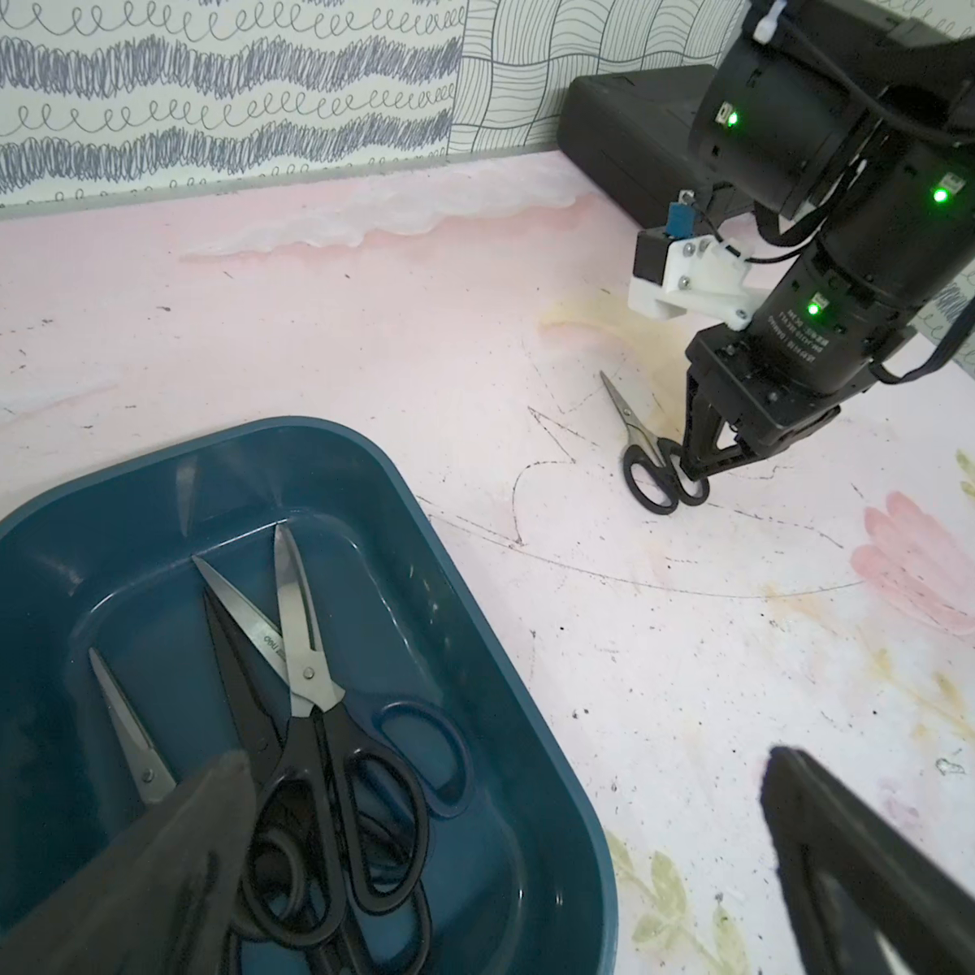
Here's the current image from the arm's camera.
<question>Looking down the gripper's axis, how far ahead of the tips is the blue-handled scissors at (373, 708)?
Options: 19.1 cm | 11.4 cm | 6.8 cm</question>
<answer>11.4 cm</answer>
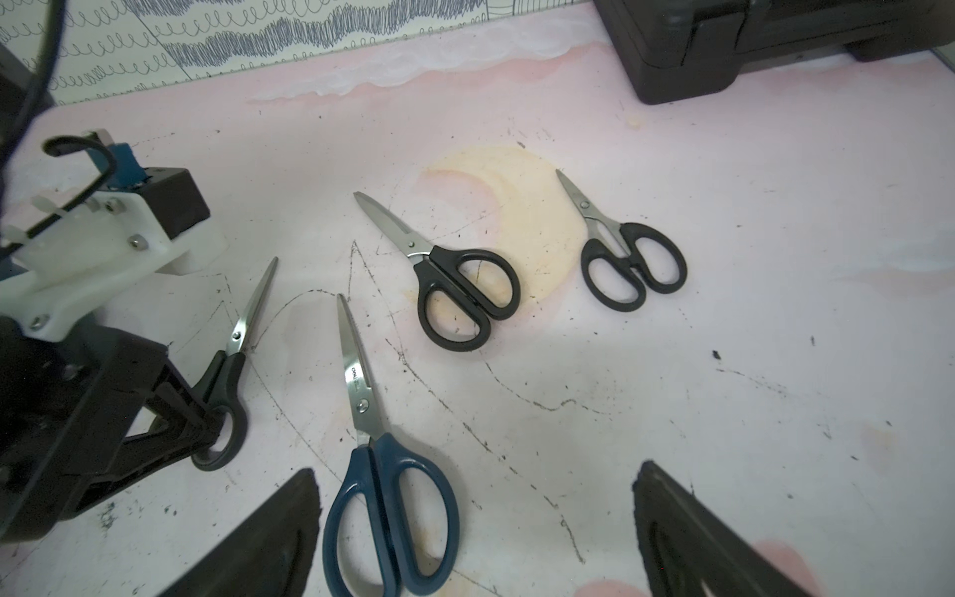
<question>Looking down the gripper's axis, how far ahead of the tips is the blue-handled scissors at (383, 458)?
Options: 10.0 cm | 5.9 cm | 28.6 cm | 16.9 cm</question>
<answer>5.9 cm</answer>
